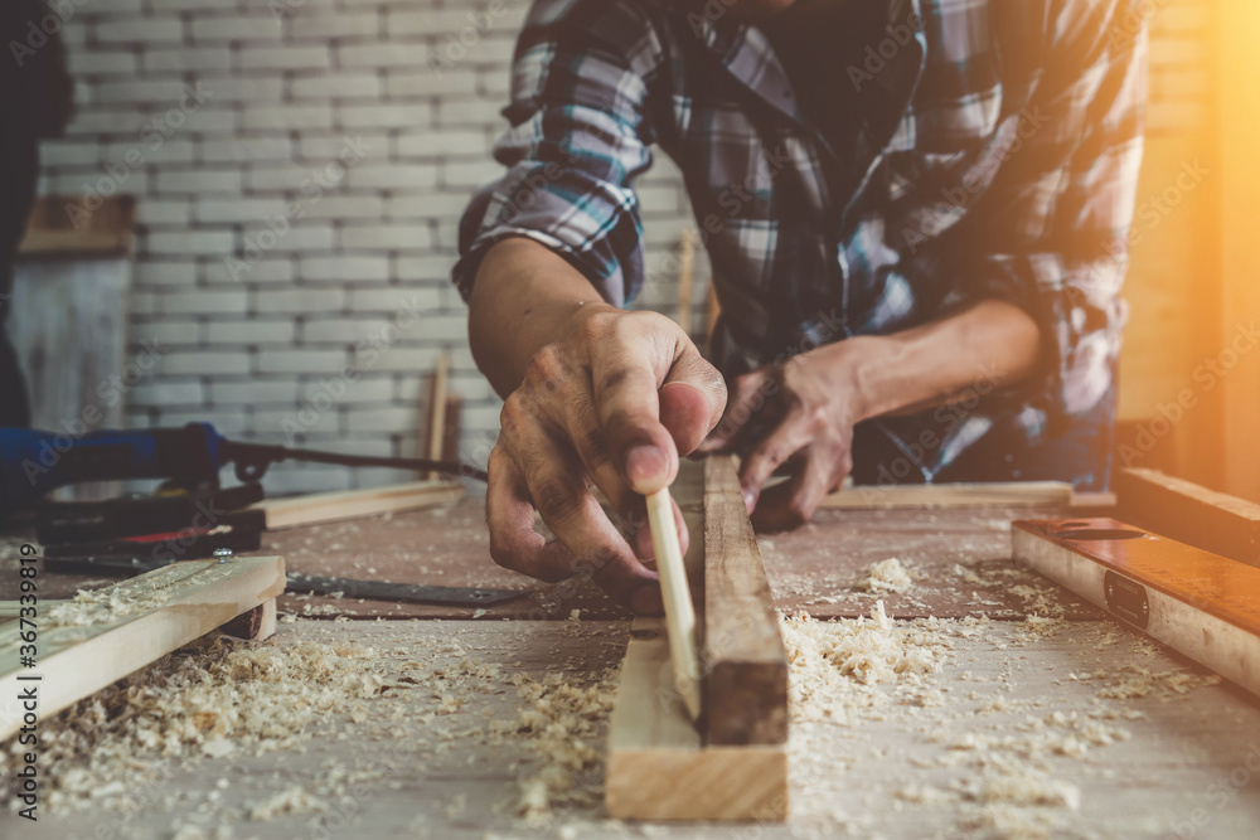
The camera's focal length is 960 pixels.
line length the wooden offcut at (660,714) to the long wooden strip at (738,624) (m) = 0.054
viewer distance to the long wooden strip at (738,624) (m) = 0.440
depth reading for the wooden offcut at (660,714) (m) = 0.425
pixel (512,466) z distance from camera (m) = 0.636
farther from camera (pixel (1227,635) vs pixel (22,703)) = pixel (1227,635)
